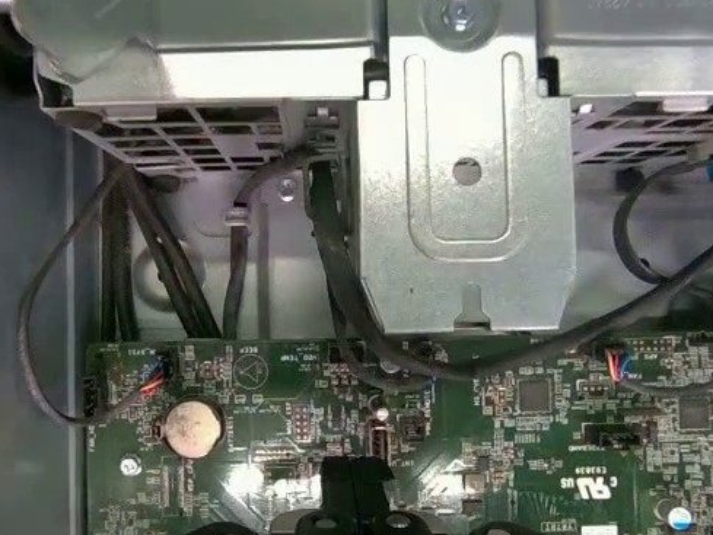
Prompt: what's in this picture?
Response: the inside of an electronics chassis, with a green circuit board at the bottom, metal housings above it and dark cables running between them.

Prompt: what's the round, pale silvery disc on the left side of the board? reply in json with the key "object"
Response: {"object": "coin cell battery"}

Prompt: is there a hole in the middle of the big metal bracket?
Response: yes, there's a small round hole in it.

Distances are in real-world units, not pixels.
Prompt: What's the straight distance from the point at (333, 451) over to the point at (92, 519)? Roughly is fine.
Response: approx. 0.09m

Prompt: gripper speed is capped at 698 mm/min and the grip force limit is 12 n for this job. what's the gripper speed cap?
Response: 698 mm/min

